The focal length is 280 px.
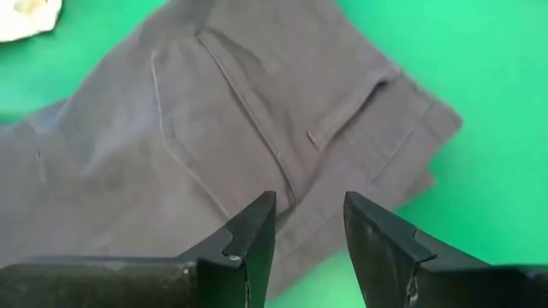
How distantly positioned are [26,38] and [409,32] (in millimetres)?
472

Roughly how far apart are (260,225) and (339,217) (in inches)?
3.84

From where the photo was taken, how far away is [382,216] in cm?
8.1

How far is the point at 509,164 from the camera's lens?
151 mm

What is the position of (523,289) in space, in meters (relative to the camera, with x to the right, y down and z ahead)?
(0.031, 0.017, 0.035)

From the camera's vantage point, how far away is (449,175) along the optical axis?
0.161 m

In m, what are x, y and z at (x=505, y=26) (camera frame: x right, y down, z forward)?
(0.134, -0.077, 0.161)

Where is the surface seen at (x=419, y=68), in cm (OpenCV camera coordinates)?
(9.2, -5.6, 17.6)

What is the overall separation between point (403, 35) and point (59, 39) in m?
0.393

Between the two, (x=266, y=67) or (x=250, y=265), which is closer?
(x=250, y=265)

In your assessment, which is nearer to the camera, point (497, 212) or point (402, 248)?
point (402, 248)

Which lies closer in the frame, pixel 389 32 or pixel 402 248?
pixel 402 248

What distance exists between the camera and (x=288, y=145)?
0.180 m

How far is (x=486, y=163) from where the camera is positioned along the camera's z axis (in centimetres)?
15.5

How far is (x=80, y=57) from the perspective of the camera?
320 mm

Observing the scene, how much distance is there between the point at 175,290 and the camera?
3.6 centimetres

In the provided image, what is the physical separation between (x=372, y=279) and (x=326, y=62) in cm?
14.5

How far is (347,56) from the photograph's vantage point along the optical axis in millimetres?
180

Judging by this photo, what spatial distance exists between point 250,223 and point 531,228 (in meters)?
0.158

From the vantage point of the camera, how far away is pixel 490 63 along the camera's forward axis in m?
0.161

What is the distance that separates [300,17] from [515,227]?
0.182 metres
